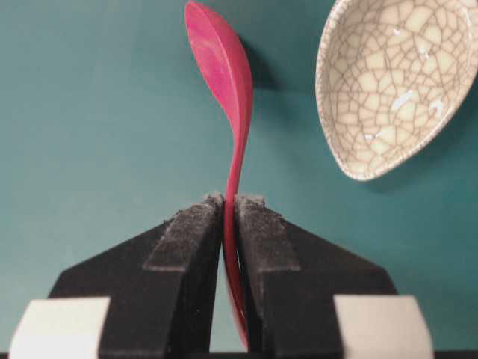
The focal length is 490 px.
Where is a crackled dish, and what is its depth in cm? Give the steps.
Position in the image: (395, 82)
Edges: (315, 90), (469, 90)
Size in pixels = 469 - 315 = 154 px
Physical size ~ 6.0 cm
Distance from the camera = focal length * physical size / size in pixels = 490 * 6.0 / 154 = 19.1 cm
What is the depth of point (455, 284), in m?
0.234
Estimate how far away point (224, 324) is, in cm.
25.2
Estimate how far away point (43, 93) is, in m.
0.236
